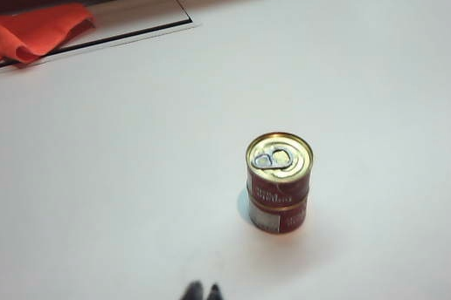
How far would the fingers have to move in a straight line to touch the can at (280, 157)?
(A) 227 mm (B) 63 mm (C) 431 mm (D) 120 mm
(A)
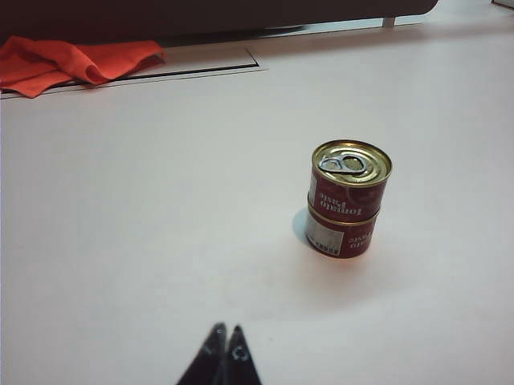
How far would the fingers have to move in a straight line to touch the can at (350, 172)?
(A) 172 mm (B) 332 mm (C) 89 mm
(A)
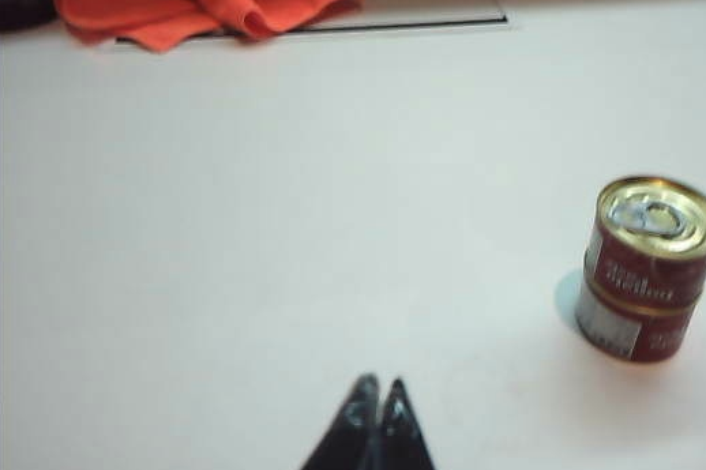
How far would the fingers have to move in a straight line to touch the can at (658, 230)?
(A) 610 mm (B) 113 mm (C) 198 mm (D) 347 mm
(C)
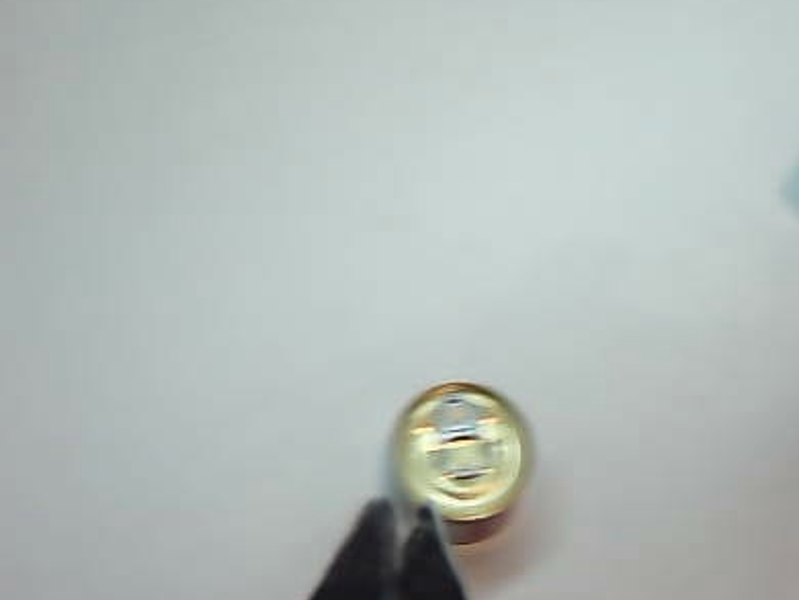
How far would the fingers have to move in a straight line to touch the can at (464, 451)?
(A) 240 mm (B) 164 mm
(A)
